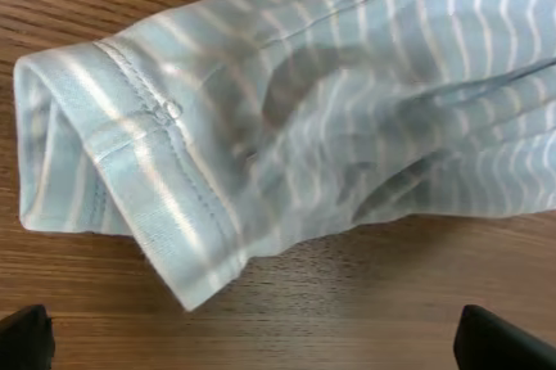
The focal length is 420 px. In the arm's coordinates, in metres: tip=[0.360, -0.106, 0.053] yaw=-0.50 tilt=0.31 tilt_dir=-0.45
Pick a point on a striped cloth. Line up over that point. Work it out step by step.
Striped cloth: pixel (324, 102)
Going straight down, the gripper lands at: (200, 196)
Error right in the picture: about 0.040 m
Error up in the picture: about 0.035 m
Picture right, in the arm's axes = (cos(yaw), sin(yaw)) = (cos(-0.50), sin(-0.50)) = (0.878, -0.479)
Picture up, in the arm's axes = (-sin(yaw), cos(yaw)) = (0.479, 0.878)
Move = error right * picture right + error up * picture up = 0.040 * (0.878, -0.479) + 0.035 * (0.479, 0.878) = (0.052, 0.012) m
Target = tip + move = (0.360, -0.106) + (0.052, 0.012) = (0.412, -0.094) m
Distance to move = sqrt(0.052^2 + 0.012^2) = 0.053 m
Already lined up (within 0.02 m)? 0.053 >= 0.02, so no
